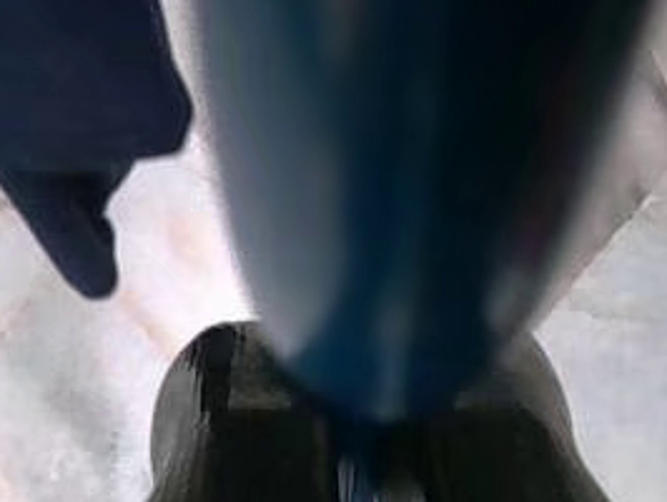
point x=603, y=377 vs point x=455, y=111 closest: Point x=455, y=111
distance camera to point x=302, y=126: 8.4cm
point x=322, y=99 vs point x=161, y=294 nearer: Point x=322, y=99
